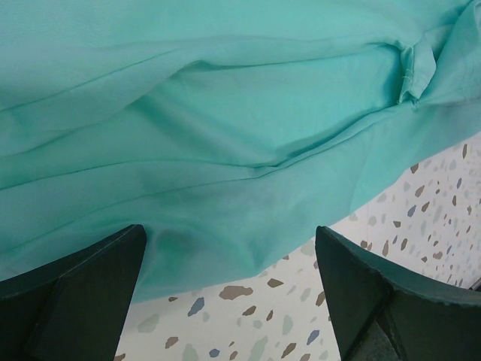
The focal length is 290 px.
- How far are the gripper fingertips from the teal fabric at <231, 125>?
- 7.7cm
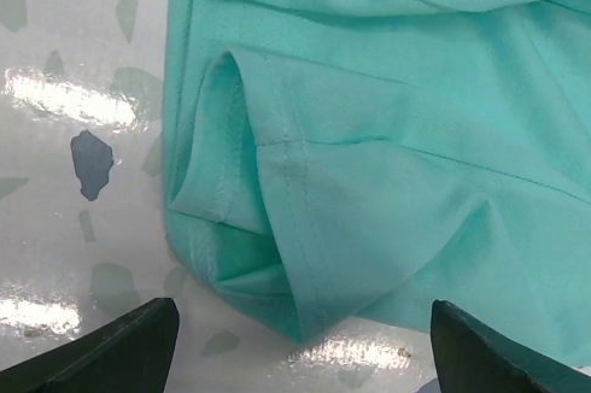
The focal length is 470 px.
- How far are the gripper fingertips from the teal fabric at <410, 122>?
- 8.1cm
